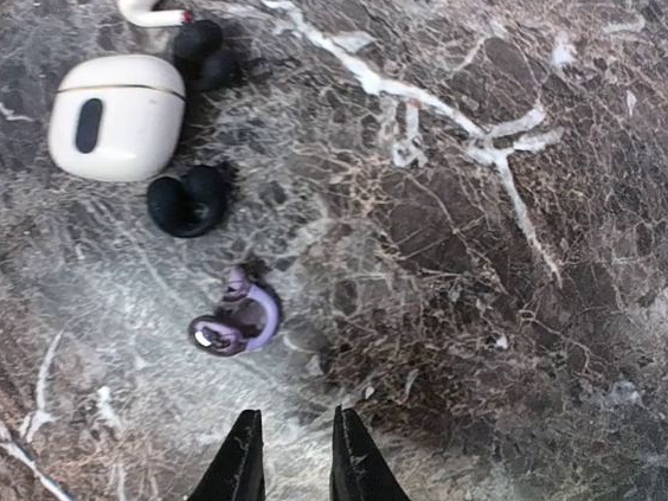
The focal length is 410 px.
<question>To set a cup down right next to the dark earbud near (186, 207), which side of the image should it go on, left or right?</question>
<answer>left</answer>
<question>If y increases upward from the bottom of the image, is the y of the dark earbud near (186, 207) minus the y of the lid positive or negative?</question>
<answer>negative</answer>
